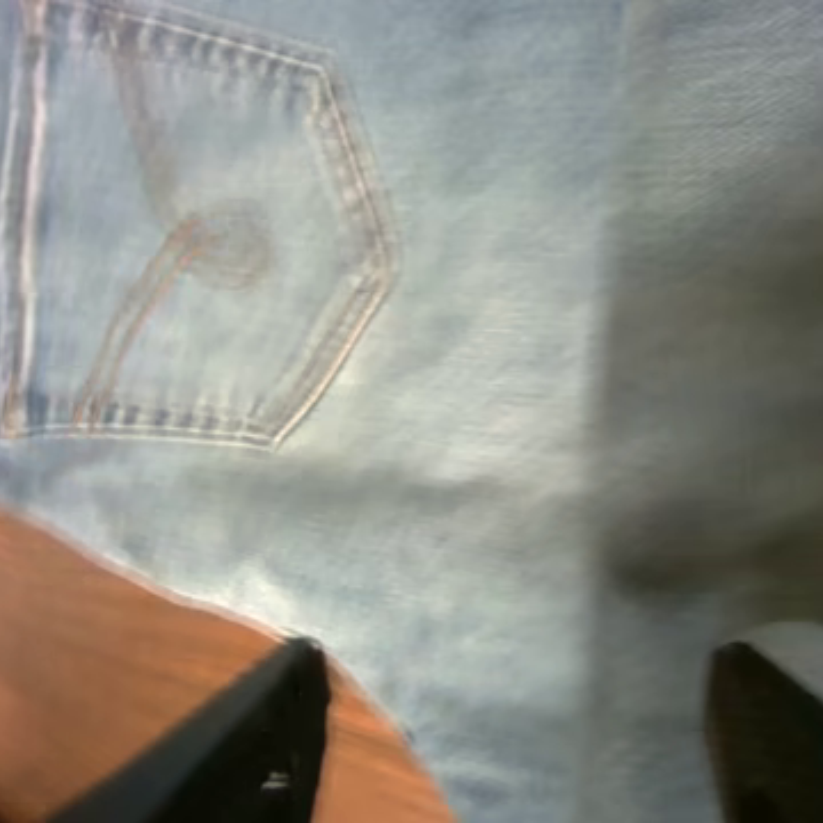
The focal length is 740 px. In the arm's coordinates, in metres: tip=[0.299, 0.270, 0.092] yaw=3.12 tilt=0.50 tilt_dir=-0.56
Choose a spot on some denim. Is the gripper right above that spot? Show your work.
Denim: pixel (250, 229)
Spot straight below the gripper: (689, 484)
Gap right in the picture ≈ -0.130 m
Gap up in the picture ≈ 0.064 m
Picture right, in the arm's axes = (cos(yaw), sin(yaw)) = (cos(3.12), sin(3.12)) = (-1.000, 0.022)
Picture up, in the arm's axes = (-sin(yaw), cos(yaw)) = (-0.022, -1.000)
Move = gap right × picture right + gap up × picture up = -0.130 × (-1.000, 0.022) + 0.064 × (-0.022, -1.000) = (0.129, -0.067) m
Target = tip + move = (0.299, 0.270) + (0.129, -0.067) = (0.428, 0.203) m
Distance to move = √(0.129² + (-0.067)²) = 0.145 m
Lined up (within 0.02 m)? 0.145 ≥ 0.02, so no
